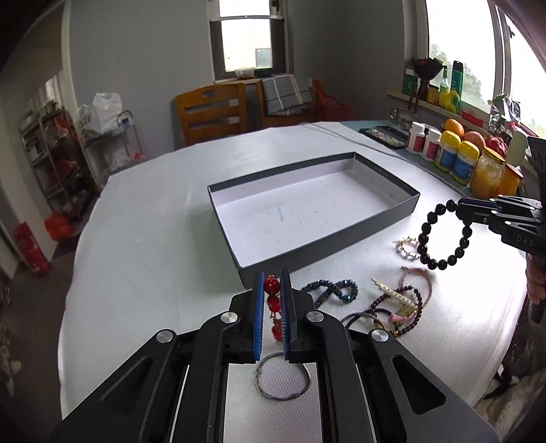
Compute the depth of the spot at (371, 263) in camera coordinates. Its depth is about 0.235 metres.
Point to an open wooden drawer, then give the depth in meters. This image doesn't seem to have an open wooden drawer in it.
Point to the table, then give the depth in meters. (143, 238), 0.286 metres
